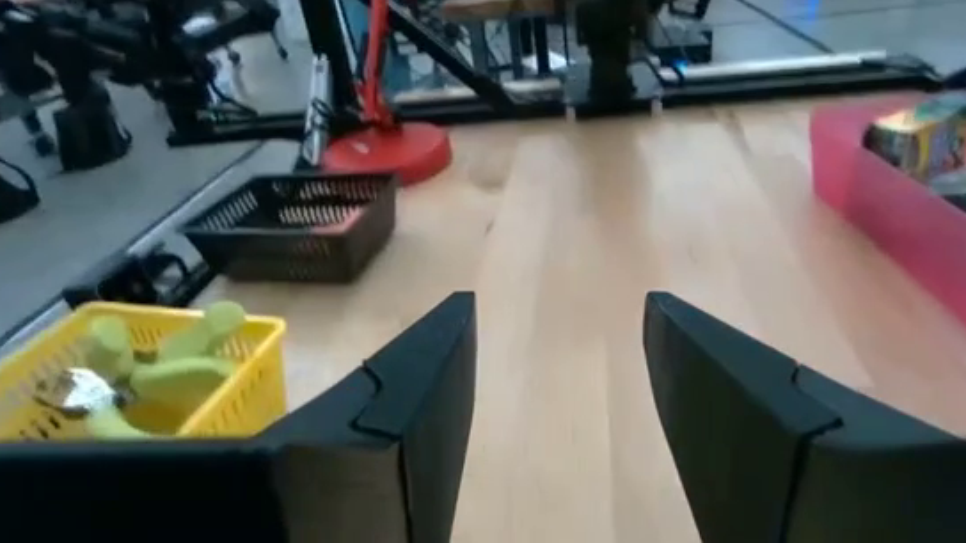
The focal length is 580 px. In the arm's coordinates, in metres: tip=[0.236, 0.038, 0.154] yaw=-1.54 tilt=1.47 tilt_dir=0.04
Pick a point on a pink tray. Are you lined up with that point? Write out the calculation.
Pink tray: at (910, 242)
Going straight down, the gripper lands: below the picture
Offset right in the picture ≈ 0.233 m
Offset up in the picture ≈ 0.240 m
Picture right, in the arm's axes = (cos(yaw), sin(yaw)) = (cos(-1.54), sin(-1.54)) = (0.031, -1.000)
Picture up, in the arm's axes = (-sin(yaw), cos(yaw)) = (1.000, 0.031)
Move = offset right × picture right + offset up × picture up = 0.233 × (0.031, -1.000) + 0.240 × (1.000, 0.031) = (0.247, -0.226) m
Goal = tip + move = (0.236, 0.038) + (0.247, -0.226) = (0.483, -0.188) m
Length of the move = √(0.247² + (-0.226)²) = 0.335 m
Lined up (within 0.02 m)? 0.335 ≥ 0.02, so no
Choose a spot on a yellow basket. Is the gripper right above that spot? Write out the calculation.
Yellow basket: at (109, 369)
Going straight down, the gripper lands: below the picture
Offset right in the picture ≈ -0.256 m
Offset up in the picture ≈ 0.164 m
Picture right, in the arm's axes = (cos(yaw), sin(yaw)) = (cos(-1.54), sin(-1.54)) = (0.031, -1.000)
Picture up, in the arm's axes = (-sin(yaw), cos(yaw)) = (1.000, 0.031)
Move = offset right × picture right + offset up × picture up = -0.256 × (0.031, -1.000) + 0.164 × (1.000, 0.031) = (0.156, 0.261) m
Goal = tip + move = (0.236, 0.038) + (0.156, 0.261) = (0.392, 0.299) m
Length of the move = √(0.156² + 0.261²) = 0.304 m
Lined up (within 0.02 m)? 0.304 ≥ 0.02, so no
